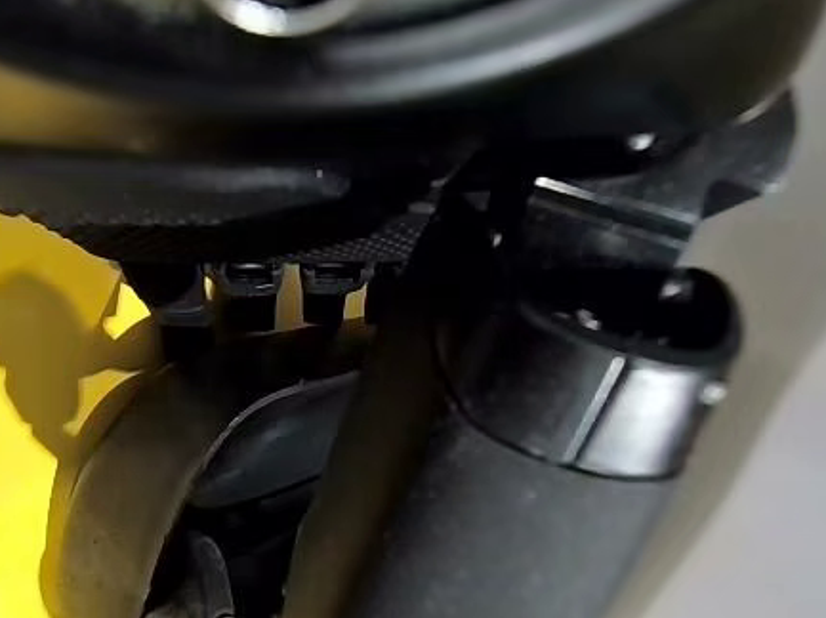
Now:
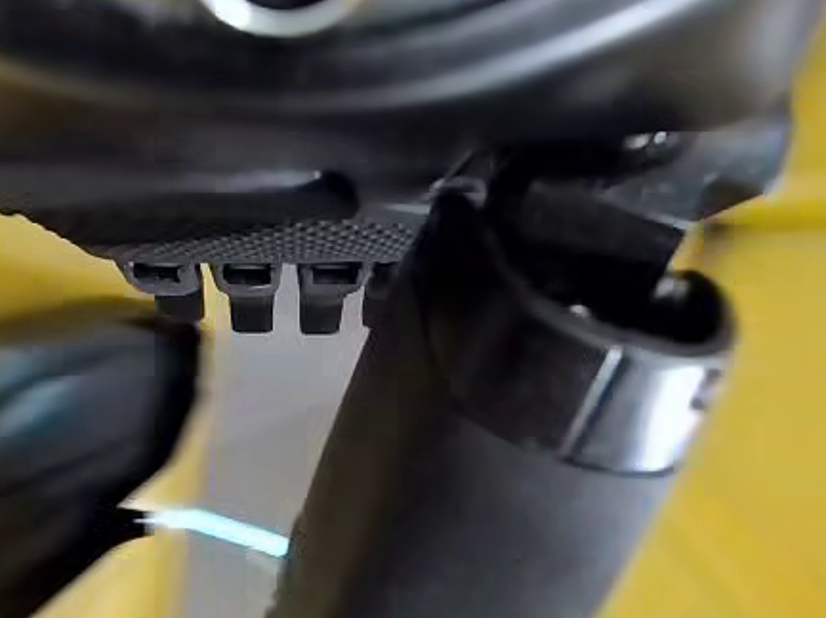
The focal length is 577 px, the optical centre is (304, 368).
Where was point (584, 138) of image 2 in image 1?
on the gripper
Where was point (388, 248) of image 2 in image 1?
on the gripper
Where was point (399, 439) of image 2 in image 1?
on the gripper
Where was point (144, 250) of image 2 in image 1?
on the gripper
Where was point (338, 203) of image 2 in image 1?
on the gripper
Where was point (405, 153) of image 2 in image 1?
on the gripper
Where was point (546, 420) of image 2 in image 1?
on the gripper
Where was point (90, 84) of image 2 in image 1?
on the gripper
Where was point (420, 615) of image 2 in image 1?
on the gripper
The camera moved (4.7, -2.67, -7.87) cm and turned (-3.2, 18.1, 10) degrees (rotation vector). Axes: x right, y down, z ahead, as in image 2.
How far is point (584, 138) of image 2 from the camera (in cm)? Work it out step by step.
Same point in image 1: it moves with the camera, so can't triangulate
Estimated depth ≈ 5.2 cm
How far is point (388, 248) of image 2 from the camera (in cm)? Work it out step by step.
Same point in image 1: it moves with the camera, so can't triangulate
Estimated depth ≈ 7.9 cm
